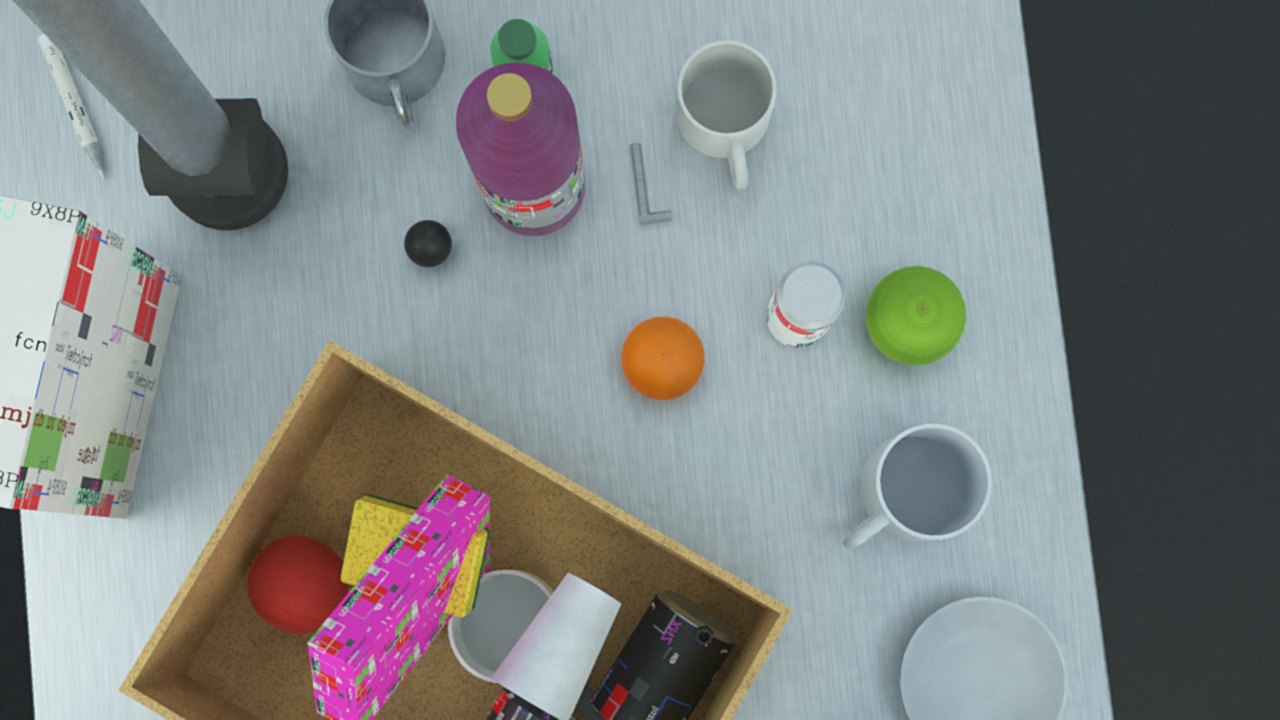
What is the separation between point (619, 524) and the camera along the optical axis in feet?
5.191

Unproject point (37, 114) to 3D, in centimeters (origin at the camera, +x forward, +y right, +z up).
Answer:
(162.2, -51.2, 20.8)

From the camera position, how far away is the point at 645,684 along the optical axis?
4.883 ft

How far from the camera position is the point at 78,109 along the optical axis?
1609mm

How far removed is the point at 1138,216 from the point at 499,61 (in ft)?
3.934

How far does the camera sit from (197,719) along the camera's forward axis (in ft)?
4.673

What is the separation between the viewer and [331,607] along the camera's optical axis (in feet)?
4.970

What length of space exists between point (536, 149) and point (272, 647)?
0.497 meters

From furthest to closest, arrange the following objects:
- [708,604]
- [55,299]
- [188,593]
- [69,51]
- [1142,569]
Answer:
1. [1142,569]
2. [708,604]
3. [188,593]
4. [55,299]
5. [69,51]

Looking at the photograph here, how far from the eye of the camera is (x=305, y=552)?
1512 millimetres

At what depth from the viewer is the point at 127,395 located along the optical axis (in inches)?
59.70

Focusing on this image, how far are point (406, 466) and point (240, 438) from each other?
0.463 ft

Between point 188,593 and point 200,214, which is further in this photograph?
point 200,214

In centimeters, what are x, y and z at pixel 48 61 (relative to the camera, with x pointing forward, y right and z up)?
(161.5, -50.0, 25.2)

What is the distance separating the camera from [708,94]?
5.316 feet

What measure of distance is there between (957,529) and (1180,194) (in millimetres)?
1128

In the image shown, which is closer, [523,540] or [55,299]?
[55,299]

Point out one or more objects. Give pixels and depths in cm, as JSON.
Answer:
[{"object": "ball", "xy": [428, 243], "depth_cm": 157.0}, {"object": "can", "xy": [664, 663], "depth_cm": 148.6}]
